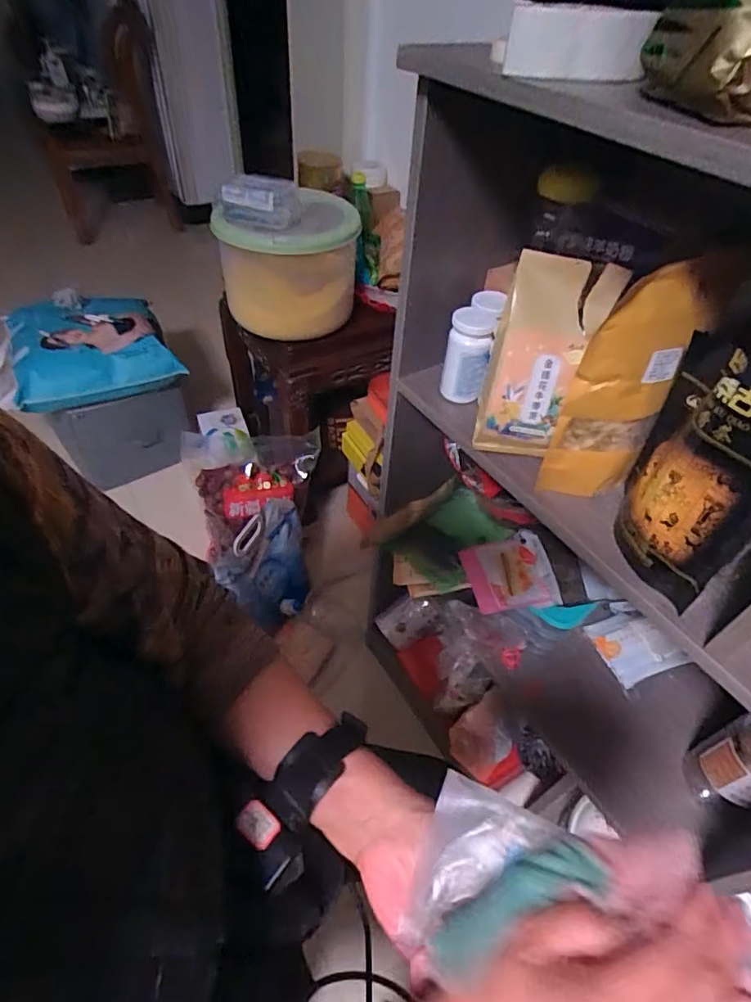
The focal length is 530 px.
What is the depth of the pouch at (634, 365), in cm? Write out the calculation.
Edges: (689, 262), (561, 493)
Real span ≈ 24.4 cm
Span in the image = sqrt((689 - 561)^2 + (493 - 262)^2) = 264 px
Depth = focal length * real span / span in the image = 530 * 24.4 / 264 = 49.0 cm
